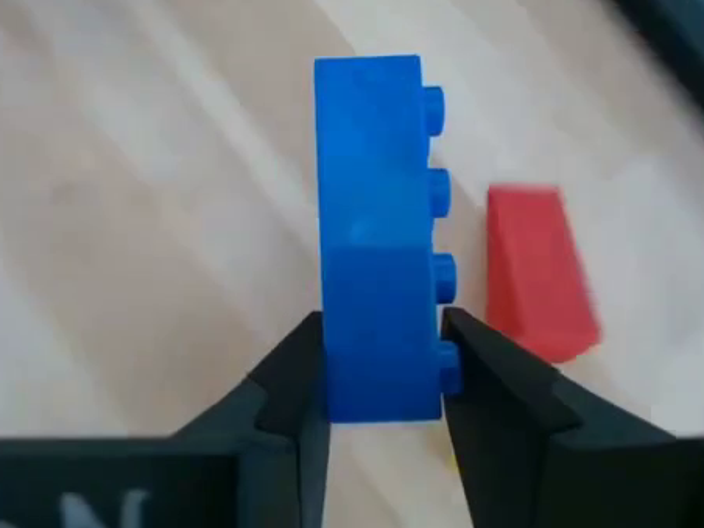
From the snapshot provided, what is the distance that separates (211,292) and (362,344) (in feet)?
0.289

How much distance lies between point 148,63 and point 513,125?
0.133 meters

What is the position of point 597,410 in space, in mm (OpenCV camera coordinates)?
(32, 19, 67)

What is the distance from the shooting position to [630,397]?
187mm

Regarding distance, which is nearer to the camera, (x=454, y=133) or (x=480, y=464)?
(x=480, y=464)

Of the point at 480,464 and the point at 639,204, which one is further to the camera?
the point at 639,204

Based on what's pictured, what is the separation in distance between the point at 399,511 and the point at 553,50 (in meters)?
0.179

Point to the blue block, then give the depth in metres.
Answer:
[377, 239], 0.090 metres

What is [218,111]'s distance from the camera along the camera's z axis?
169 millimetres

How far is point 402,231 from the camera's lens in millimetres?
90

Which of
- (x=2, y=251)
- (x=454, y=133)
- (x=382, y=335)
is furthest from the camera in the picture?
(x=454, y=133)

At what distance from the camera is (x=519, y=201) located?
0.182 m

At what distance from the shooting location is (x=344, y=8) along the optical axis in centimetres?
18.3

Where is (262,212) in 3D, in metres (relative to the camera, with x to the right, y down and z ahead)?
(-0.030, -0.017, 0.168)

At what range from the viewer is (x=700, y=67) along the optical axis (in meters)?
0.202

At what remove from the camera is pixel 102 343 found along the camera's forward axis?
0.153 m

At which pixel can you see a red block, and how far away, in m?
(541, 274), 0.169 m

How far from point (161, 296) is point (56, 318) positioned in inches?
1.26

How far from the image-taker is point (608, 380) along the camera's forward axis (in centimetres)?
18.6
